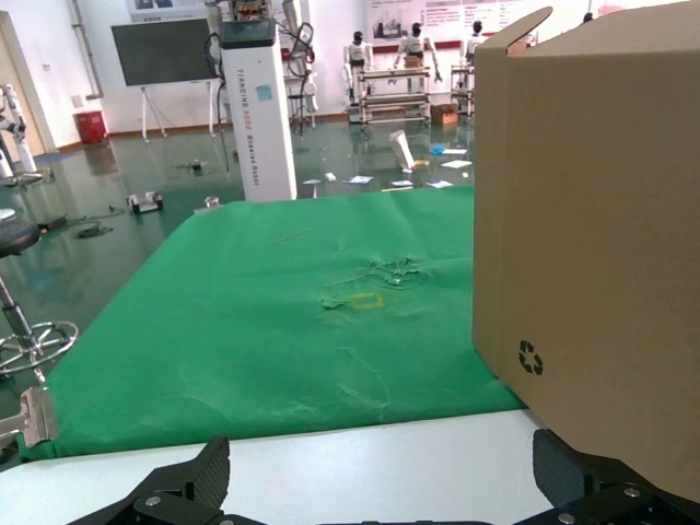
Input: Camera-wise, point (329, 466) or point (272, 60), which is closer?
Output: point (329, 466)
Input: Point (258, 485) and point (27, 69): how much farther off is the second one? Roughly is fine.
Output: 187 inches
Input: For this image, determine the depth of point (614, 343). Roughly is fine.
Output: 9 inches
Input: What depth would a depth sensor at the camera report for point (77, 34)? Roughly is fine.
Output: 216 inches
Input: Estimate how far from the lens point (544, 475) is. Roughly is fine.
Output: 5 inches
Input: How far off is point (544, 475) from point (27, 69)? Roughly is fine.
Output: 262 inches
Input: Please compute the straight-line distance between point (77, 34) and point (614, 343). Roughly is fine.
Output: 277 inches
